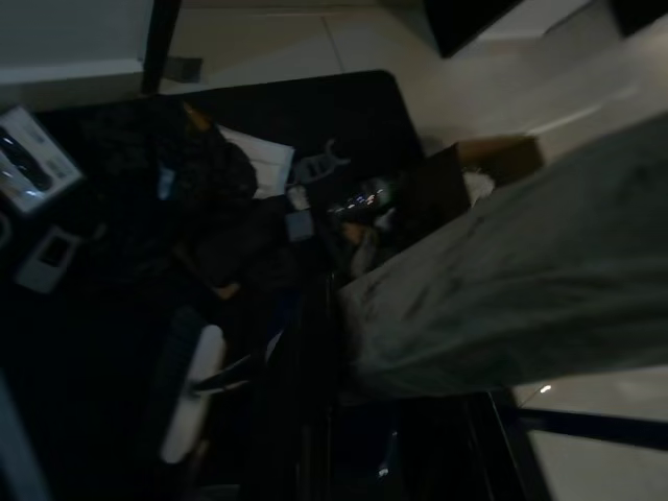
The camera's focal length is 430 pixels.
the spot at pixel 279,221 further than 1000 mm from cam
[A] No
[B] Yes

A

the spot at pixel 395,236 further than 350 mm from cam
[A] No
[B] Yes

B

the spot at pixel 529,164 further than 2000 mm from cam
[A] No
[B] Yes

A

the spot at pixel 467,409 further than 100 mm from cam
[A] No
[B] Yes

A

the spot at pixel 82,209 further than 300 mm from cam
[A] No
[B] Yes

B

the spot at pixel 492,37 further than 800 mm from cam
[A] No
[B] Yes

B

